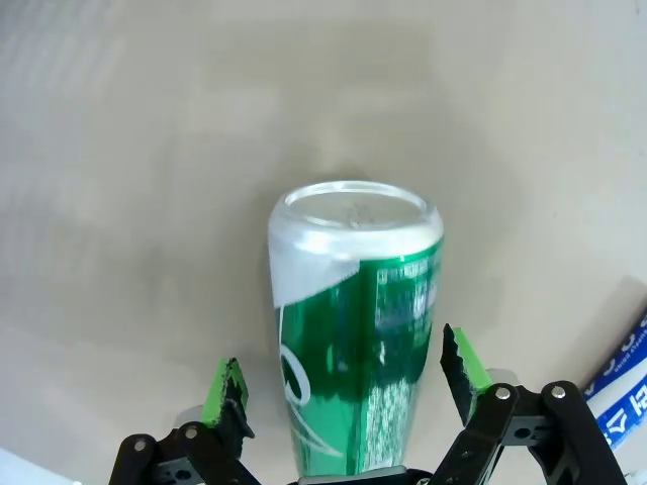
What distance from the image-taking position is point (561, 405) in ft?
0.269

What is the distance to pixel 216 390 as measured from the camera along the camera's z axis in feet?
0.361

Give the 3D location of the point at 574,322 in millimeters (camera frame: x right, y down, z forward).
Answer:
(142, 42, 171)

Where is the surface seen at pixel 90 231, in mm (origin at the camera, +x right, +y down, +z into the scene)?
(-96, -7, 129)

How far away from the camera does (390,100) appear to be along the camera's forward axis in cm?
11.8

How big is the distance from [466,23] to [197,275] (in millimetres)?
141

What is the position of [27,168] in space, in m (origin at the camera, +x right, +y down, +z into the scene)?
(-0.123, -0.033, 0.115)

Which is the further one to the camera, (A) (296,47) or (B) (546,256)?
(B) (546,256)

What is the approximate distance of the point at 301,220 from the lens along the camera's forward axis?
0.301ft

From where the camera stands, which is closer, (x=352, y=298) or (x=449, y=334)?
(x=352, y=298)

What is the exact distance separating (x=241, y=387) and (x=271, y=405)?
0.051 metres

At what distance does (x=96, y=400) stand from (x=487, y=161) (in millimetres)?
234

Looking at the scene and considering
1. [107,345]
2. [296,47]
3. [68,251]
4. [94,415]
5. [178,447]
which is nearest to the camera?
[178,447]

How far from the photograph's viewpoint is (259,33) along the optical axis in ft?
0.347

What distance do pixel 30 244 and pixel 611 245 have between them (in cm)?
28.5

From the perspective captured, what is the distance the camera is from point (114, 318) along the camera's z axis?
0.147 meters

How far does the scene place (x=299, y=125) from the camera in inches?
4.73

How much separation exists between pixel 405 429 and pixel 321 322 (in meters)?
0.059

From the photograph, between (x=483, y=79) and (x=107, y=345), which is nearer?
(x=483, y=79)

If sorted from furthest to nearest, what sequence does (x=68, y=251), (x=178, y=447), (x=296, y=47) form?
(x=68, y=251), (x=296, y=47), (x=178, y=447)

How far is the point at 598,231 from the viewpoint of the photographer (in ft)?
0.483

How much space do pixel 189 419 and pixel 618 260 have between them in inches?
8.49

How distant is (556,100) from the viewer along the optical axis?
0.393ft
